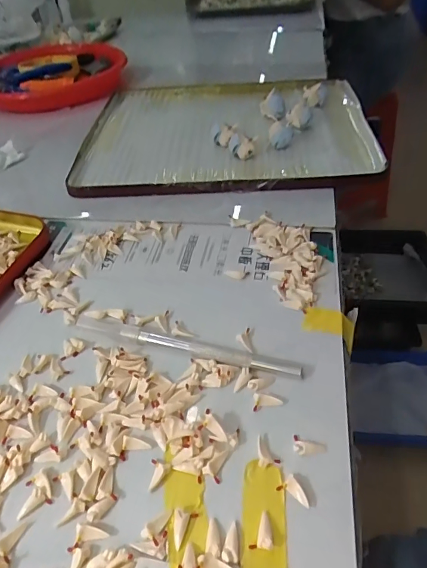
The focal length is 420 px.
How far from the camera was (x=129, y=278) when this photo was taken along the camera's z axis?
32.5cm

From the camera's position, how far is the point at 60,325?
28.8 cm

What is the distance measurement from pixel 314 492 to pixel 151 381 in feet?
0.35

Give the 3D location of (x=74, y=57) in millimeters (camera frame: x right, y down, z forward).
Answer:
(-209, -340, 637)

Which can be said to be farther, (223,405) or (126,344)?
(126,344)

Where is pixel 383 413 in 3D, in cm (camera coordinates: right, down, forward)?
(42.3, 32.3, 105.5)

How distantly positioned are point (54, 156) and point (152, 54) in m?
0.66

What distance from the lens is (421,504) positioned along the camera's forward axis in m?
0.87

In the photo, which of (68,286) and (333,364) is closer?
(333,364)

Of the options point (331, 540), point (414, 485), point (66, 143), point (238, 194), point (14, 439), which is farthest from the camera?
point (414, 485)

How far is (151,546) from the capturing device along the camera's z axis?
18.8cm

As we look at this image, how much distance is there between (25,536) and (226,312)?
164mm

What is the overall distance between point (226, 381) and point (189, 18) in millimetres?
893

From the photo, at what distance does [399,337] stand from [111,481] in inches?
39.72

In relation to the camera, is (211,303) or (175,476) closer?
(175,476)

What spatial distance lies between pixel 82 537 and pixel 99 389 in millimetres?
78

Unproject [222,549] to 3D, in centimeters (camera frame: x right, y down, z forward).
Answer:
(0.4, 11.6, 18.5)

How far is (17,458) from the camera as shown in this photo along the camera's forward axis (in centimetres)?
22.1

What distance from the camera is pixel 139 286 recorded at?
0.32 m

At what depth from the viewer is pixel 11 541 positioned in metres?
0.20

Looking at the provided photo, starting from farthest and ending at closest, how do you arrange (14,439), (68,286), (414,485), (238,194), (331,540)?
(414,485)
(238,194)
(68,286)
(14,439)
(331,540)

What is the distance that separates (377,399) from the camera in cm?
106.9

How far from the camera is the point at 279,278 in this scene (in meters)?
0.30
